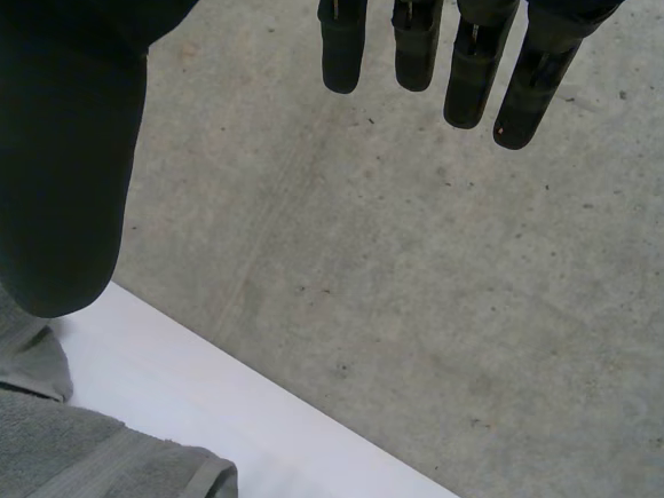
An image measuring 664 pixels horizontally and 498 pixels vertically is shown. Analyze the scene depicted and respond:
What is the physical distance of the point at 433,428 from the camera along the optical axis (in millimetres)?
657

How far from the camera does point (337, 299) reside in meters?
0.686

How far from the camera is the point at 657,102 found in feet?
1.926

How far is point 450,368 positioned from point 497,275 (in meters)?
0.149

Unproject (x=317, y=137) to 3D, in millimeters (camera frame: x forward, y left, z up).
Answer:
(688, 22, 169)

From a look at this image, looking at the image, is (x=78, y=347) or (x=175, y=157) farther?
(x=175, y=157)

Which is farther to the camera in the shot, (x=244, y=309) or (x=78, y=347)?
(x=244, y=309)

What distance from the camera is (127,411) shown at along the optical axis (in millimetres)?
495

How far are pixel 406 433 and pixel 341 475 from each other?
0.480ft

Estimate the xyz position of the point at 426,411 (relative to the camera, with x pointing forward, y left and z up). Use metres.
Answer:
(0.659, -0.137, -0.237)

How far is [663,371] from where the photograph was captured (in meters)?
0.591

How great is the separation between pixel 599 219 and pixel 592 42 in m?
0.237

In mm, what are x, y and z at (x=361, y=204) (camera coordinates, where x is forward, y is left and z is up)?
(676, -43, 67)

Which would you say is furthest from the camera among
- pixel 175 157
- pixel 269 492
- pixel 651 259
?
pixel 175 157

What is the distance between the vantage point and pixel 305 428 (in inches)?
24.54

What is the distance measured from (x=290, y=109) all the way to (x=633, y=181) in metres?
0.491

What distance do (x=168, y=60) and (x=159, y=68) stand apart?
0.069 ft

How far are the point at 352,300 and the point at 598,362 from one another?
0.345 m

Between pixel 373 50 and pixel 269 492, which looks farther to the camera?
pixel 373 50

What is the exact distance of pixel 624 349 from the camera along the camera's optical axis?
60.1cm

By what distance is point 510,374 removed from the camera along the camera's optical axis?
2.077ft

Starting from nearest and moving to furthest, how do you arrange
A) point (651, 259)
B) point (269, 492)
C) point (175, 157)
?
point (269, 492)
point (651, 259)
point (175, 157)

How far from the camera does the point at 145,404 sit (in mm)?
517
